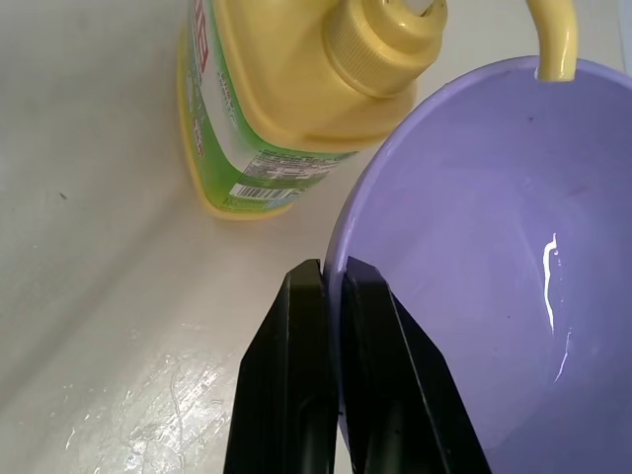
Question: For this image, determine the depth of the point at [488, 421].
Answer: 13.4 centimeters

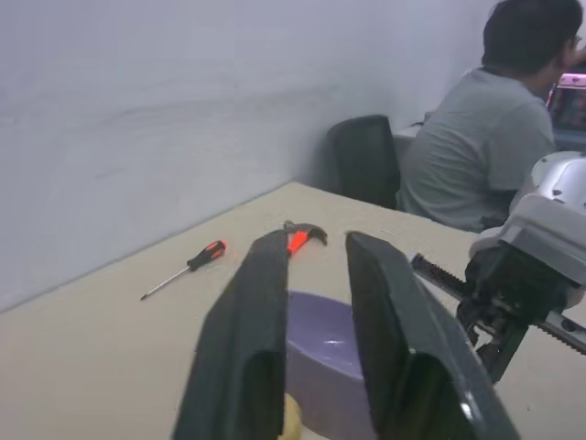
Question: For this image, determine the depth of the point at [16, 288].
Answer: 52.8 centimeters

